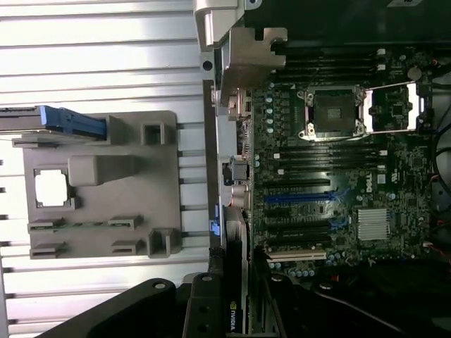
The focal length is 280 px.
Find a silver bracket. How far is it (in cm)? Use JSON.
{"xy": [252, 63], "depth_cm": 11.5}
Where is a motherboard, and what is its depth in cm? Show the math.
Pixel: (339, 127)
Endpoints: (337, 52), (341, 265)
Span in the image = √((341 − 337)² + (265 − 52)²) = 213 px
Actual span ≈ 30.1 cm
Distance = focal length × actual span / span in the image = 280 × 30.1 / 213 = 39.6 cm
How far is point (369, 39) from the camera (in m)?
0.36
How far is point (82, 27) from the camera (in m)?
0.39
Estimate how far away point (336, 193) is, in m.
0.39
